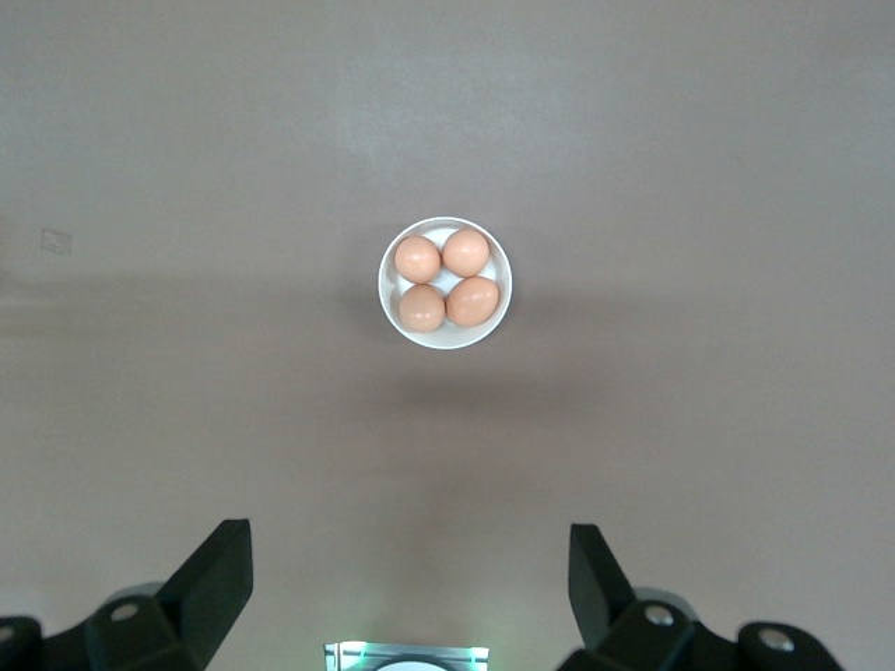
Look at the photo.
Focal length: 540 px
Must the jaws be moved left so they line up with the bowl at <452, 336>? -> No.
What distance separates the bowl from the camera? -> It's 50.5 centimeters away.
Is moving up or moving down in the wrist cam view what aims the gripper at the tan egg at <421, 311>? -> Up, as the camera sees it.
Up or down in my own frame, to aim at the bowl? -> Up, in the image.
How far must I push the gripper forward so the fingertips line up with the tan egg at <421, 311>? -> 33.0 centimeters in the pointing direction.
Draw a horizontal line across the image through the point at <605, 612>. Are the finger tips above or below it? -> The finger tips appear above the point at <605, 612> in the image.
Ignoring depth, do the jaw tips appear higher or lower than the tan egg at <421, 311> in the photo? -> In the photo, the jaw tips appear lower than the tan egg at <421, 311>.
